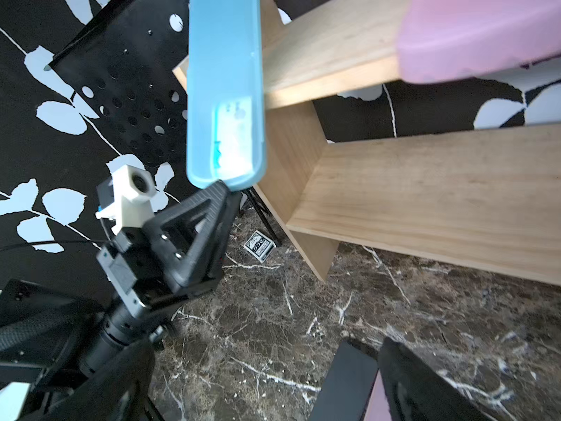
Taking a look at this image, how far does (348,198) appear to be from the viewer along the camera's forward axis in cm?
39.3

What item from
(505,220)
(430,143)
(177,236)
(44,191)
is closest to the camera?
(177,236)

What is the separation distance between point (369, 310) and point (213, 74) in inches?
18.48

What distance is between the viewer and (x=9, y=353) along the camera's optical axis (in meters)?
0.145

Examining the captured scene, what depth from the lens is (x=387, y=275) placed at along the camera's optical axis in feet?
1.668

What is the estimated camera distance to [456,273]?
1.511 ft

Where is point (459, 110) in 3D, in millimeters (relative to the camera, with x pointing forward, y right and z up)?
(481, 338, 177)

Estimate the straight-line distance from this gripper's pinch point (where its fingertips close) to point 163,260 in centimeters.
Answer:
12.9

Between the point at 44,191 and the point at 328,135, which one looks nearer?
the point at 44,191

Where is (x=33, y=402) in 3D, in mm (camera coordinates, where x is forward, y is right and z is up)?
(171, -200, -145)

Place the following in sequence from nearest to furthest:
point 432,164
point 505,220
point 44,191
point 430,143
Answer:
point 505,220, point 432,164, point 430,143, point 44,191

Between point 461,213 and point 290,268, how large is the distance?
39.9 centimetres

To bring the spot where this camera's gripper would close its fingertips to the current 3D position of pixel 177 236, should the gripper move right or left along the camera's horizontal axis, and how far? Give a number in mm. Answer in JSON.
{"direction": "left", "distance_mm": 84}

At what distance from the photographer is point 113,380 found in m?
0.067

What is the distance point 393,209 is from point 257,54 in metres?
0.258

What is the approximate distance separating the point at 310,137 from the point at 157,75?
323 mm

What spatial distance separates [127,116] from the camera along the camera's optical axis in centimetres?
51.0

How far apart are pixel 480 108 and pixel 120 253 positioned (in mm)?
602

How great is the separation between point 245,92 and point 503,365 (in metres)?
0.495

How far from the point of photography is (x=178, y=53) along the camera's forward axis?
1.409 ft

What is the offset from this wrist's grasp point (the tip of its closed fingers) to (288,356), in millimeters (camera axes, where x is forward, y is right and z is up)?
(398, 22, -233)

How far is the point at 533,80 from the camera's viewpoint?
0.405 m

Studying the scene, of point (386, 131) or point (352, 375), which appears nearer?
point (352, 375)

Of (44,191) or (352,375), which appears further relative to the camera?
(44,191)

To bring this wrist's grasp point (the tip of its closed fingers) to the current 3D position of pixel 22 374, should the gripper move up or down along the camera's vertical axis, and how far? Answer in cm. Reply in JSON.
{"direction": "down", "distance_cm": 5.7}

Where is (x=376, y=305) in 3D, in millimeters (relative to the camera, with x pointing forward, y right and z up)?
(483, 189, -177)

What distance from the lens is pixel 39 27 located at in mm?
454
